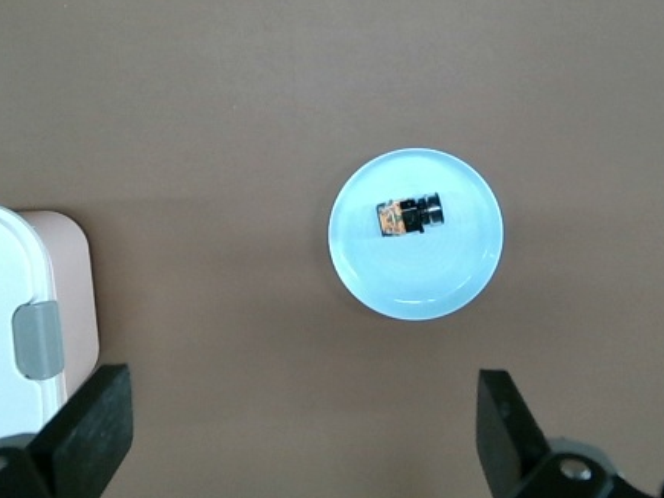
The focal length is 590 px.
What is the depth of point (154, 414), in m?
0.66
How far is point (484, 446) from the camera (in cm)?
14.0
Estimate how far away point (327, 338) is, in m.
0.65
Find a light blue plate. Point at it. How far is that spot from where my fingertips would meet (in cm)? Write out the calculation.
Where the fingertips would meet: at (309, 384), depth ≈ 16.4 cm
Light blue plate: at (417, 274), depth ≈ 64.2 cm
Ahead = object depth - fingertip depth = 64.2 - 16.4 = 47.8 cm
Right of the fingertips ≈ 8.5 cm
Down from the fingertips ≈ 5.5 cm
Straight-line distance = √(ahead² + right² + down²) = √(47.8² + 8.5² + 5.5²) = 48.9 cm
